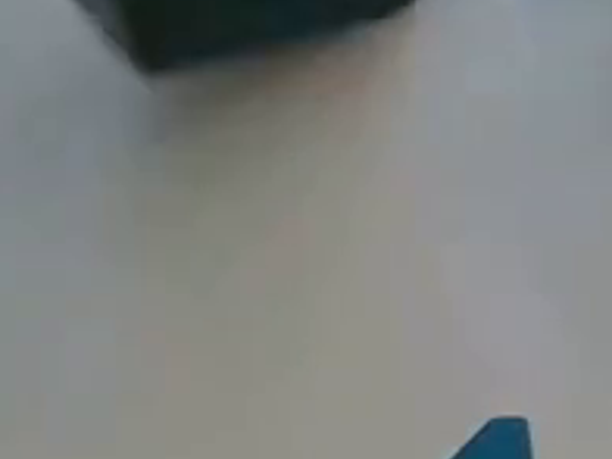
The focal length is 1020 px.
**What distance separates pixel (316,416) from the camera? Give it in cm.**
From the lens, pixel (316,416) is about 35.2 centimeters away.

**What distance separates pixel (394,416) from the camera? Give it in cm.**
From the lens, pixel (394,416) is about 34.2 centimeters away.

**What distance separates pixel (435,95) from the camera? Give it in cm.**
From the lens, pixel (435,95) is about 41.8 centimeters away.

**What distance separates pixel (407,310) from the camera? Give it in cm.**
From the lens, pixel (407,310) is about 36.4 centimeters away.

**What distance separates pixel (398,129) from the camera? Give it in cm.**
From the lens, pixel (398,129) is about 41.3 centimeters away.

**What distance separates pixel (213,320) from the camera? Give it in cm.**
From the lens, pixel (213,320) is about 39.0 centimeters away.

